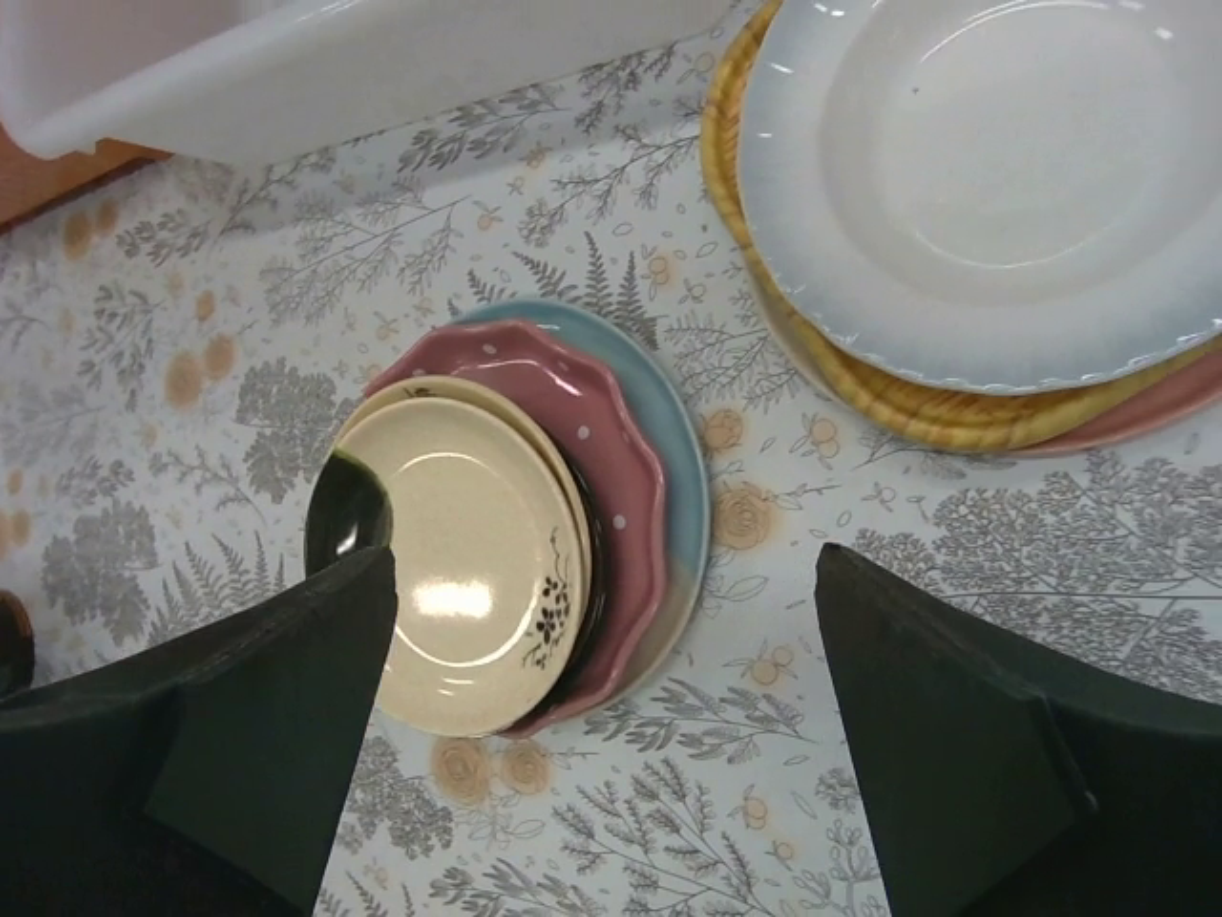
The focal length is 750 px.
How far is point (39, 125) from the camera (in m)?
0.362
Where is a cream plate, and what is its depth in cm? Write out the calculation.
Position in the image: (489, 577)
Endpoints: (444, 400), (496, 731)
Size in the image = √((496 − 444)² + (731 − 400)²) = 335 px
Physical size ≈ 14.4 cm
Distance from the camera = focal length × physical size / size in the image = 750 × 14.4 / 335 = 32.2 cm
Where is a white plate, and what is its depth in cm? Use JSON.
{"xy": [982, 180], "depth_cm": 26.1}
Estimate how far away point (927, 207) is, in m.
0.267
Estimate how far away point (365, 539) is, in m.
0.361
